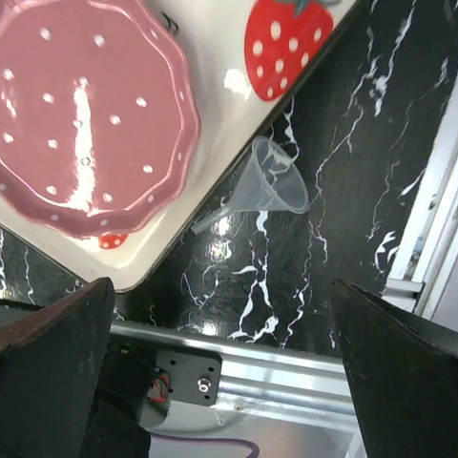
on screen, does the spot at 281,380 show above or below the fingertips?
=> Below.
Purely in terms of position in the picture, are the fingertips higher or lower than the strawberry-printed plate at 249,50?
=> Lower.
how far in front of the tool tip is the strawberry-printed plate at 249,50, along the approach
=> About 19.3 cm.
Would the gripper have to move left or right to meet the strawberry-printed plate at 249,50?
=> Right.
